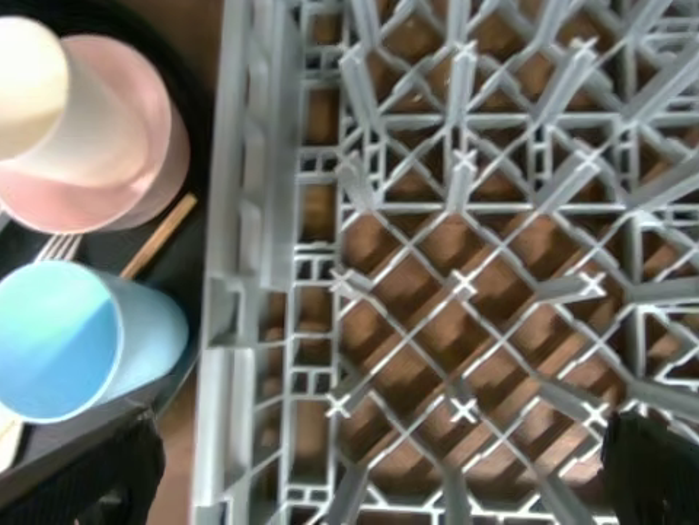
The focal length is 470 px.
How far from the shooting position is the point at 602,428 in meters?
0.254

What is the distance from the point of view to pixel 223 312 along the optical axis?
218 mm

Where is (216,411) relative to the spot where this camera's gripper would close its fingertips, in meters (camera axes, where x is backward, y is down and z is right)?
(-0.109, 0.028, -0.063)

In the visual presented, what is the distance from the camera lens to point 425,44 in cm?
30.5

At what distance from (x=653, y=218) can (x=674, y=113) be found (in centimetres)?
6.6

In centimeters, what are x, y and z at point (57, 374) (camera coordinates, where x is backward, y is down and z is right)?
(-26.9, 6.1, -15.9)

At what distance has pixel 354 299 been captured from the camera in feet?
0.929

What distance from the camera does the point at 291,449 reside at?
283 mm

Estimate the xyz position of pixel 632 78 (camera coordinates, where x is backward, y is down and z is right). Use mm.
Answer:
(-272, -112, 171)

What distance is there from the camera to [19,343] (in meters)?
0.257

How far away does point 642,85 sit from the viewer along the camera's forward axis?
0.902ft

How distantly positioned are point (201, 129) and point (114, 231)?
3.57 inches

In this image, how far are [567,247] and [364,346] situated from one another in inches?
5.46

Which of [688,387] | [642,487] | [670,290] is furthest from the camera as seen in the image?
[688,387]

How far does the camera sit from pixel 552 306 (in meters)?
0.267

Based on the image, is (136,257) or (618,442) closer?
(618,442)

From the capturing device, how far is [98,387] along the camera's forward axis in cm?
27.4

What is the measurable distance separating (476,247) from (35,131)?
0.250 m

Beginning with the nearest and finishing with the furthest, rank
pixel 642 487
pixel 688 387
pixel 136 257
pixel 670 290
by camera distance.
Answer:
1. pixel 642 487
2. pixel 670 290
3. pixel 688 387
4. pixel 136 257

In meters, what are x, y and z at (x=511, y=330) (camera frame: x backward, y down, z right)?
(-0.258, 0.038, 0.091)

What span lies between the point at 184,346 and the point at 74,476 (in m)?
0.244

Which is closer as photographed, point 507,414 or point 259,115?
point 259,115

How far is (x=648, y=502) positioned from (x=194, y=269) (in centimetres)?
28.3

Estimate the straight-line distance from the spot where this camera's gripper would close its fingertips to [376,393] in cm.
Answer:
18.6

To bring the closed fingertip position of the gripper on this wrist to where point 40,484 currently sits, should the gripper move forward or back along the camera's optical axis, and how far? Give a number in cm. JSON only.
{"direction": "back", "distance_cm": 2.9}

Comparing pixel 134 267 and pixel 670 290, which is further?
pixel 134 267

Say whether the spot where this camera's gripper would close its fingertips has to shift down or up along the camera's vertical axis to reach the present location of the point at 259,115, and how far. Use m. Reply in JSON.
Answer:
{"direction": "up", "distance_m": 0.112}
